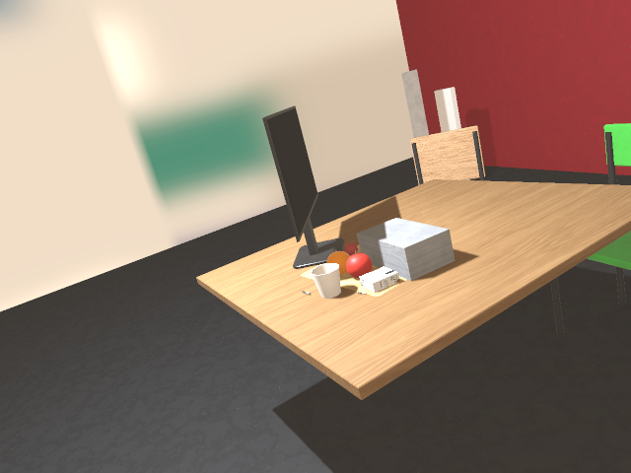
Compute the depth of the cup located at x=328, y=280 in camera coordinates. Use metres. Use a full sentence. The estimated depth of the cup located at x=328, y=280 from the camera is 1.30 m.
If I'm looking through this camera, how far away is the monitor located at x=297, y=184, in metres? Use a full sentence. In camera coordinates, the monitor located at x=297, y=184 has a depth of 1.53 m.
What distance is there between the point at x=360, y=304 and the monitor located at x=297, y=184, in metres? Use a full sentence. A straight line from the point at x=360, y=304 to the monitor located at x=297, y=184 would be 0.49 m long.
Is the distance from the camera to the box located at x=380, y=279 greater than the distance to the point at x=416, y=218? Reply YES or NO. NO
is the point at x=286, y=299 closer than 3.3 m to the camera
Reply YES or NO. YES
What is the distance between the camera and the point at x=393, y=276, in metres? Use a full sentence. Measured from the camera, the point at x=393, y=276 is 1.30 m away.
